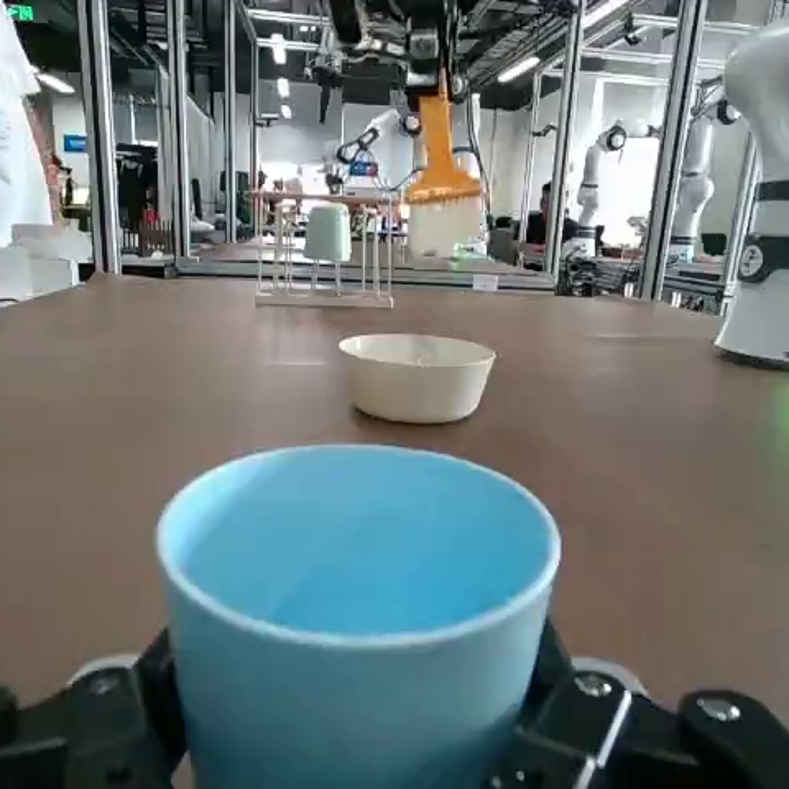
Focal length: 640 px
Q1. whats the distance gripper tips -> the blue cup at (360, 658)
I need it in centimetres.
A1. 7.3 cm

